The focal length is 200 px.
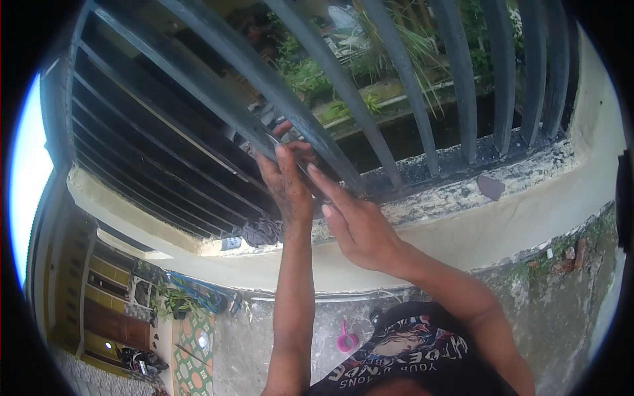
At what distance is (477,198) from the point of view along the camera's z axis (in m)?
0.255

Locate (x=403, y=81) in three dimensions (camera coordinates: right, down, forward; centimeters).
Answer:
(52.4, -77.3, 107.1)

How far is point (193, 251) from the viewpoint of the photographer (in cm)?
59.4

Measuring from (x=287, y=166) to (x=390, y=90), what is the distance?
125.4cm

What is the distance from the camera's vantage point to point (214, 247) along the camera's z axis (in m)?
0.585

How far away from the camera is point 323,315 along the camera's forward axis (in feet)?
5.111

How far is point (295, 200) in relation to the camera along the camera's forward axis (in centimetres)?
24.8

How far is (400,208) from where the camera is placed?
33.2 cm

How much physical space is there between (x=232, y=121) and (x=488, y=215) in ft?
1.361

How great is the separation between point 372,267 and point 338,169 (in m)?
0.139

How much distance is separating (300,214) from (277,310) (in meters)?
0.197

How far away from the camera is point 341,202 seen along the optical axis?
0.760 feet

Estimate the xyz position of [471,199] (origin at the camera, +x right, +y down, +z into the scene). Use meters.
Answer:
(0.240, -0.004, 0.263)

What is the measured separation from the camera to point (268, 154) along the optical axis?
0.256 m

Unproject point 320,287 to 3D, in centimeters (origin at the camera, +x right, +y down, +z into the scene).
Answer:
(-1.1, 57.8, 127.5)

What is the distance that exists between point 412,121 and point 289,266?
1405 mm

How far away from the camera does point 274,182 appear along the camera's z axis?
258mm
